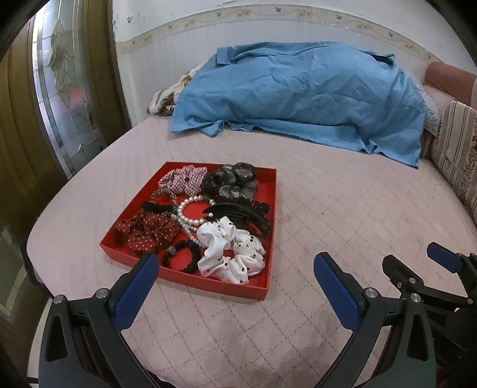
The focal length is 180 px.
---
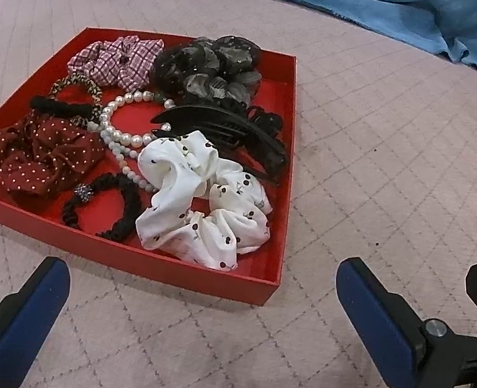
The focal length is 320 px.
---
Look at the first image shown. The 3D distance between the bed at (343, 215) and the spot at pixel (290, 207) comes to 0.101 m.
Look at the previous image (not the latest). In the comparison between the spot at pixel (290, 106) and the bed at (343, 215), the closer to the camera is the bed at (343, 215).
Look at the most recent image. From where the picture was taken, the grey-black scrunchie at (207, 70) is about 0.240 m away.
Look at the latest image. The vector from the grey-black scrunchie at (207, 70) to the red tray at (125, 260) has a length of 0.161 m.
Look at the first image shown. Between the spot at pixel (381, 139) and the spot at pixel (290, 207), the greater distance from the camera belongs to the spot at pixel (381, 139).
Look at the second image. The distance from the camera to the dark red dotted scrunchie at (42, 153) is 0.196 m.
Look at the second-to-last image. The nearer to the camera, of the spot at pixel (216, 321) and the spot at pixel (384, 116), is the spot at pixel (216, 321).
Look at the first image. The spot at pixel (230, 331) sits 0.162 m from the camera.
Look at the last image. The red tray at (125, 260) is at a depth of 0.164 m.
